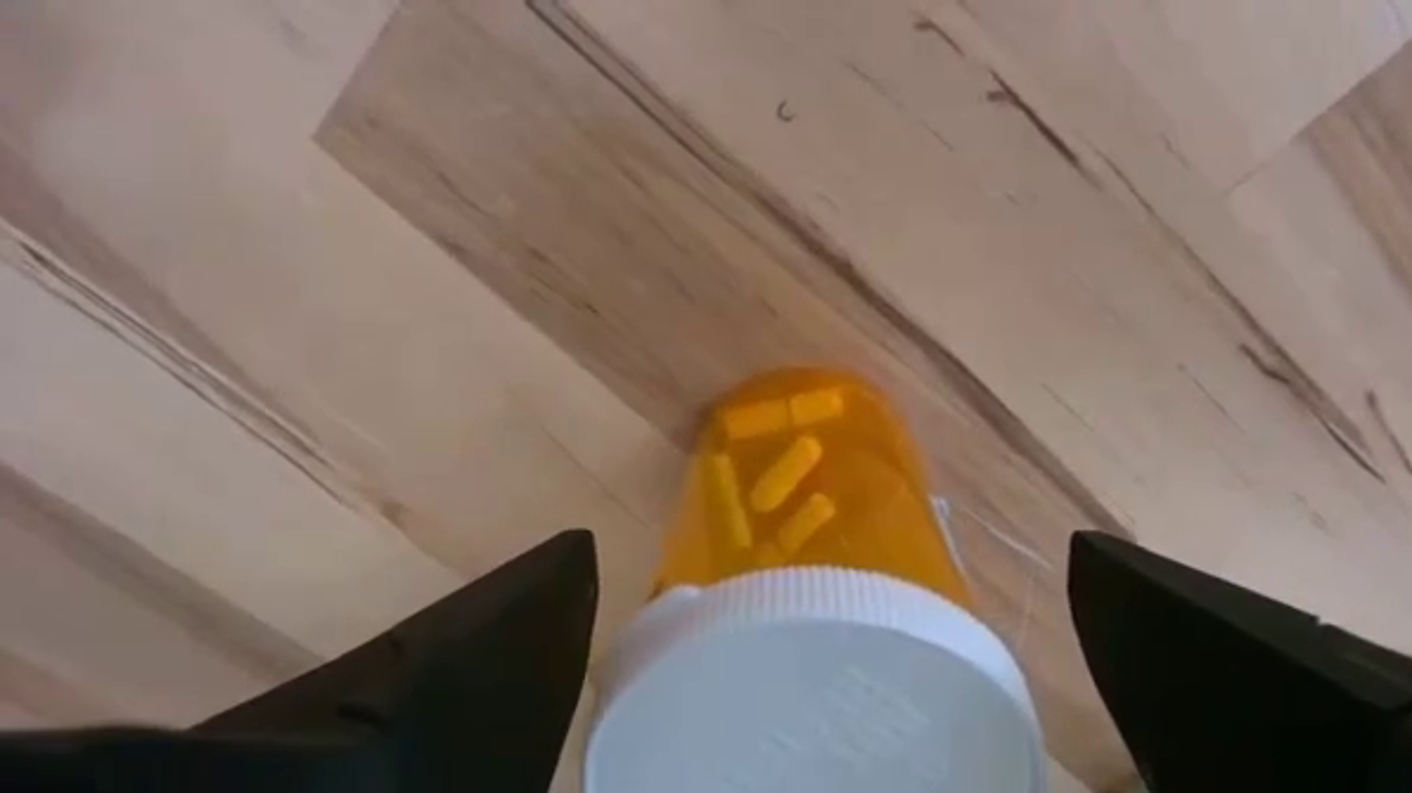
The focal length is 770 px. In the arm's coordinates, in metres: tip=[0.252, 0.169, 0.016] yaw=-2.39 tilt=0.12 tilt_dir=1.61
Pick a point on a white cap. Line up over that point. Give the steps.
White cap: pixel (818, 720)
Spot straight below the gripper: (847, 557)
Gap right in the picture ≈ -0.003 m
Gap up in the picture ≈ 0.008 m (measured parallel to the ground, though from here the point appears below the landing spot)
Picture right, in the arm's axes = (cos(yaw), sin(yaw)) = (cos(-2.39), sin(-2.39)) = (-0.731, -0.683)
Picture up, in the arm's axes = (-sin(yaw), cos(yaw)) = (0.683, -0.731)
Move = gap right × picture right + gap up × picture up = -0.003 × (-0.731, -0.683) + 0.008 × (0.683, -0.731) = (0.008, -0.004) m
Goal = tip + move = (0.252, 0.169) + (0.008, -0.004) = (0.260, 0.165) m
Length of the move = √(0.008² + (-0.004)²) = 0.009 m
Already lined up (within 0.02 m)? 0.009 < 0.02, so yes
